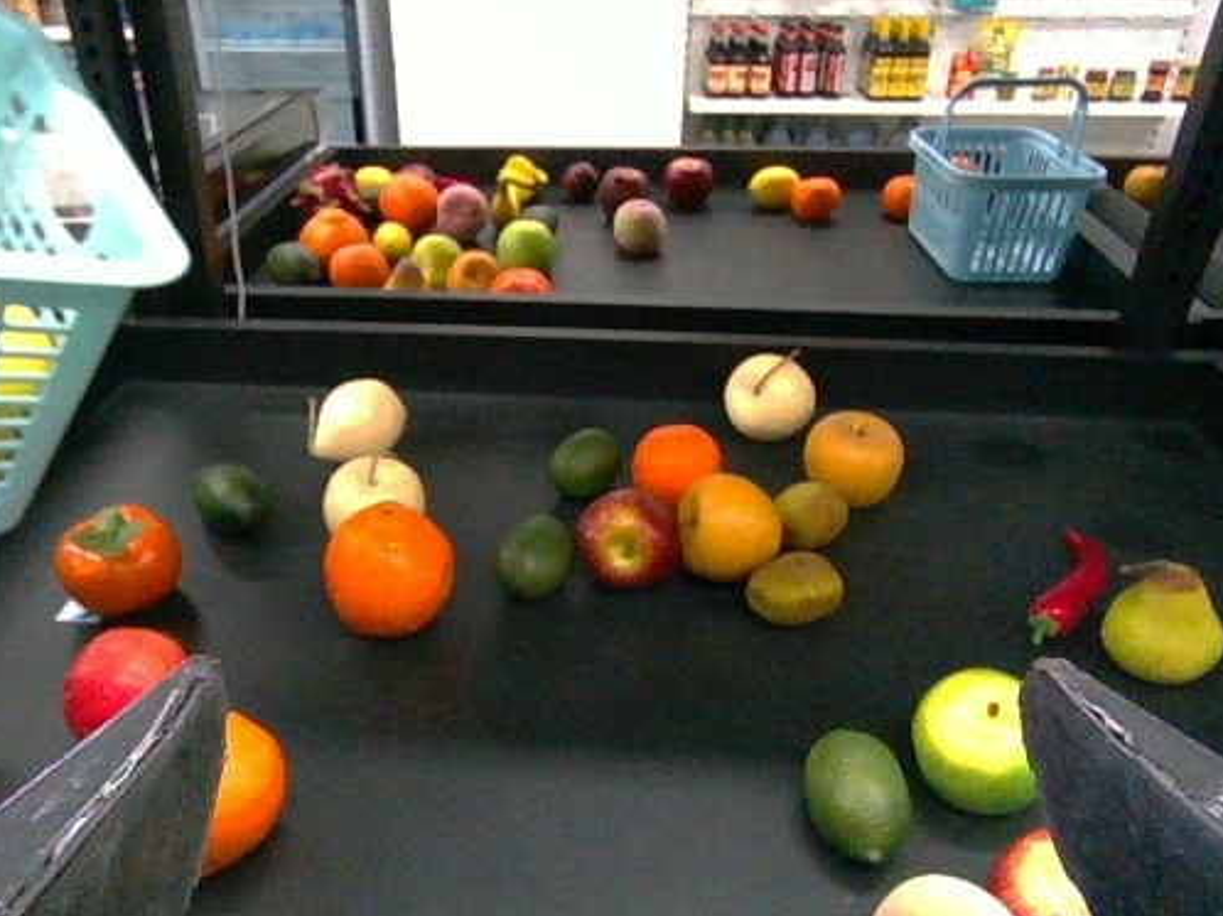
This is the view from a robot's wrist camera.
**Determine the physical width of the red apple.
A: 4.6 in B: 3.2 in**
B

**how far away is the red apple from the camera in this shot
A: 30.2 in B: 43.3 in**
A

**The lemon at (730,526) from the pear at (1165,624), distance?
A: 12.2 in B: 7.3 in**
A

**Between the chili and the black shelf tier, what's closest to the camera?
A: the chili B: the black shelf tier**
B

